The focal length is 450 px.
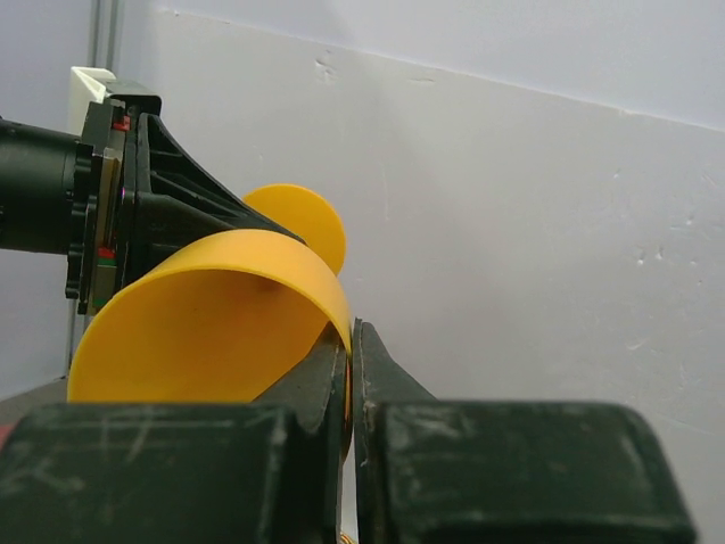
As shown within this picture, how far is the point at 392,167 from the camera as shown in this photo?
19.84 inches

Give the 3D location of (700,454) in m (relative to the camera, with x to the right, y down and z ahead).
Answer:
(0.312, 0.169, 0.411)

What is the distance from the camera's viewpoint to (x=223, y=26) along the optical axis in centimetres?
57.7

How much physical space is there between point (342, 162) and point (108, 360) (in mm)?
434

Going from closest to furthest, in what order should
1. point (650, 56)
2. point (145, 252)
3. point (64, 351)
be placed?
point (145, 252) → point (650, 56) → point (64, 351)

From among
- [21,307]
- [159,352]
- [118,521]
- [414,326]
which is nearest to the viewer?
[118,521]

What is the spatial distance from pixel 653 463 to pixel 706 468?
1.669ft

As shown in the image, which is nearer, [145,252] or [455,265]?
[145,252]

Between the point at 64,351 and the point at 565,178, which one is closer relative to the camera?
the point at 565,178

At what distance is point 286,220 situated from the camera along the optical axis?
0.262 m

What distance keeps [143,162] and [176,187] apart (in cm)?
1.7

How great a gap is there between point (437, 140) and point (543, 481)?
1.570 feet

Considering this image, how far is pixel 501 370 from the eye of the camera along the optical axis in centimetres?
48.1

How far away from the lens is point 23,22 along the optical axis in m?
0.560

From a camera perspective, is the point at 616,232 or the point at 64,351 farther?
the point at 64,351

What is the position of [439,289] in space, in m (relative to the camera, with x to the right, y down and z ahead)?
(0.086, 0.020, 0.499)

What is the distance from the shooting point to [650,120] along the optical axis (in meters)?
0.395

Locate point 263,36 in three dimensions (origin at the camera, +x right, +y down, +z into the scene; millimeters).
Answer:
(-123, -292, 554)

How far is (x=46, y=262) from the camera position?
0.692m

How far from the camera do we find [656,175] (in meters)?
0.398

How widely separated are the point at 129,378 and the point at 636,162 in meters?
0.437

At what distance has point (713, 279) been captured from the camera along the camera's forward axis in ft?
1.278

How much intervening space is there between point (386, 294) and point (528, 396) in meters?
0.190
